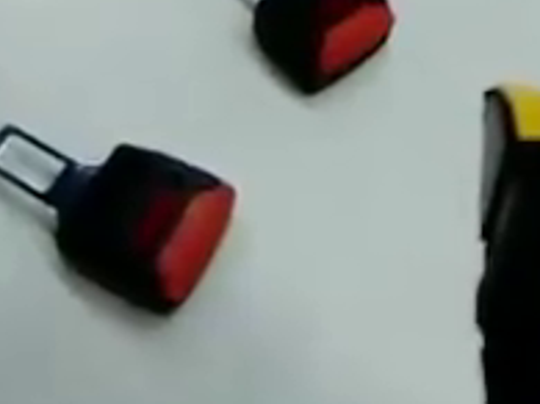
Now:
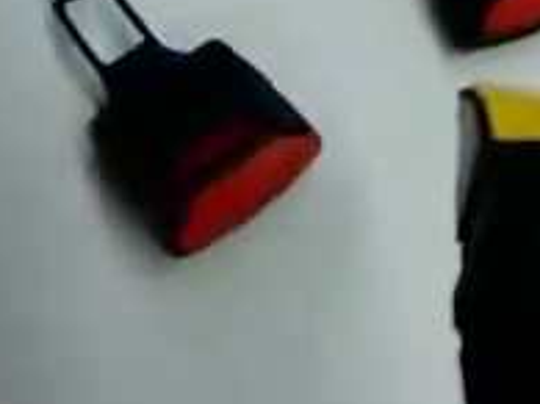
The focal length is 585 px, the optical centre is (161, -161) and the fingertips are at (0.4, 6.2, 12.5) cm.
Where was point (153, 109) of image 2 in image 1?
[92, 207]
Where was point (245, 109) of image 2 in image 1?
[167, 182]
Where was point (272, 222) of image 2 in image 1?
[222, 265]
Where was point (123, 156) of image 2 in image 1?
[83, 252]
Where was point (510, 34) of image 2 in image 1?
[343, 70]
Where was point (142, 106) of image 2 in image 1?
[84, 208]
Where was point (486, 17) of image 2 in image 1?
[318, 64]
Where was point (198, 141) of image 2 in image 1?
[141, 216]
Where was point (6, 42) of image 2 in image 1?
out of view
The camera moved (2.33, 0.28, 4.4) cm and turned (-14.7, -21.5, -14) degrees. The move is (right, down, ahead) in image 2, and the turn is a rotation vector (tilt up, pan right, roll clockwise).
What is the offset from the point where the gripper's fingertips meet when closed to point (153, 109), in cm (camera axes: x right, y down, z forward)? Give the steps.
Same point in image 1: (92, 207)
Lens distortion: too large to triangulate
Estimated depth ≈ 14.0 cm
Right of the camera ≈ -0.2 cm
Down from the camera ≈ 7.0 cm
From the fingertips = (right, down, depth) - fingertips = (-0.2, 7.0, 14.0) - (0.4, 6.2, 12.5) = (-0.6, 0.8, 1.5) cm
Between the fingers? maybe
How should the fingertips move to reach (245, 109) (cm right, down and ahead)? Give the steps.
Same point in image 1: (167, 182)
Lens distortion: too large to triangulate
Estimated depth ≈ 13.4 cm
Right of the camera ≈ 2.1 cm
Down from the camera ≈ 6.8 cm
From the fingertips = (right, down, depth) - fingertips = (2.1, 6.8, 13.4) - (0.4, 6.2, 12.5) = (1.7, 0.6, 0.9) cm
Between the fingers? maybe
